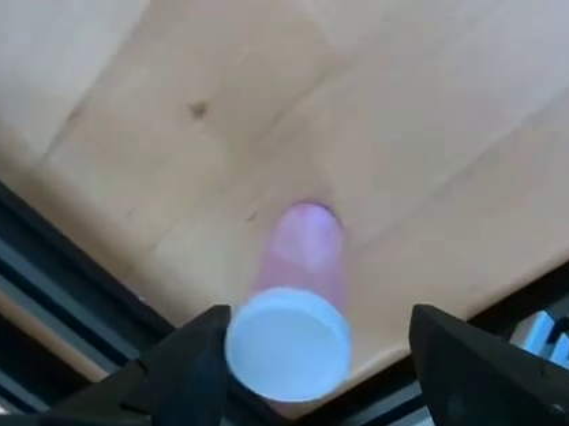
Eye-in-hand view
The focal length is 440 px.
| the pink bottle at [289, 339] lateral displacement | left 7mm |
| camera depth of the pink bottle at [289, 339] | 94mm |
